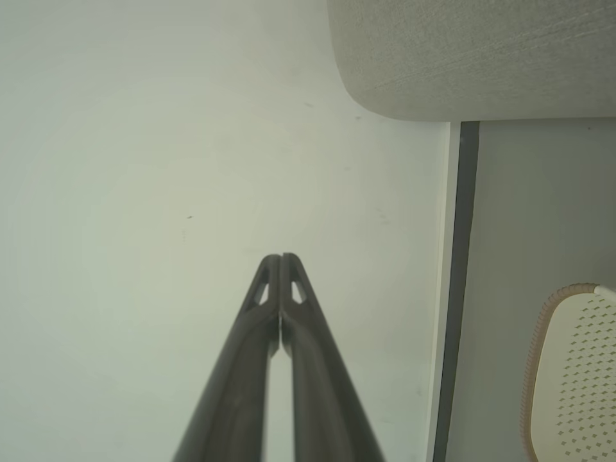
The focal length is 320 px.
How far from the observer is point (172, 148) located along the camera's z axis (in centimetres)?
53.1

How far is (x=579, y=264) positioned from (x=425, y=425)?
0.596 metres

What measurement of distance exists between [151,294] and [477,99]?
0.605 metres

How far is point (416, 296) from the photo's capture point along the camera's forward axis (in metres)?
0.710

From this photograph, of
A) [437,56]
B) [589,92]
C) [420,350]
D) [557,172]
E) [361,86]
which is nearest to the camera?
[589,92]

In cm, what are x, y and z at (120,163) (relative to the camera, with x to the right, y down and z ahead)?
(-32.2, -11.7, 52.4)

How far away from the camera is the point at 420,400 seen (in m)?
0.803

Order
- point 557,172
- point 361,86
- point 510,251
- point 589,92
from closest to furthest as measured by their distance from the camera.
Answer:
point 589,92 → point 361,86 → point 557,172 → point 510,251

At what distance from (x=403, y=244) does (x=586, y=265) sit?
0.947 ft

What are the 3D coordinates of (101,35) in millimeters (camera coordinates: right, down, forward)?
(-322, -306, 463)

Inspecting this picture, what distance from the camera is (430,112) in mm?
350

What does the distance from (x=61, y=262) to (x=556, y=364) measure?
31.07 inches

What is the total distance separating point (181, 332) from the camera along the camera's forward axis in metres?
0.633

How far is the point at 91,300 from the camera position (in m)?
0.581

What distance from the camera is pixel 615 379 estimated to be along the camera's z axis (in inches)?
15.83

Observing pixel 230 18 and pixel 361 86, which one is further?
pixel 230 18

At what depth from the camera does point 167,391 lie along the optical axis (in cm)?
66.6

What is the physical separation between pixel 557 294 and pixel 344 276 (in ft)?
1.196

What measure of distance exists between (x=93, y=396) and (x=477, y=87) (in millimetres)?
845

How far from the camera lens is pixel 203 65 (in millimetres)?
503

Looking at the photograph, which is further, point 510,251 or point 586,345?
point 510,251

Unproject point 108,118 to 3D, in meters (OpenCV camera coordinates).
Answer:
(-0.332, -0.187, 0.500)

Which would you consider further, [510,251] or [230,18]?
[510,251]
